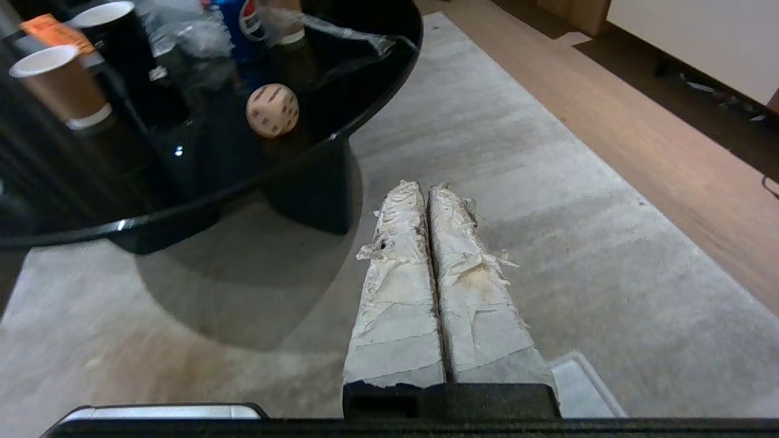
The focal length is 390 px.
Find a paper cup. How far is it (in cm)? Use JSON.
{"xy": [50, 72], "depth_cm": 51.6}
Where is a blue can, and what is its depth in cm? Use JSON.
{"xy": [241, 20], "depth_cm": 61.6}
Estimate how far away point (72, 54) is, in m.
0.538
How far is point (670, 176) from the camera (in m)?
0.987
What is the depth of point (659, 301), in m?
0.766
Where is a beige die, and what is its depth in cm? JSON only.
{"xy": [271, 105], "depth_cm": 48.9}
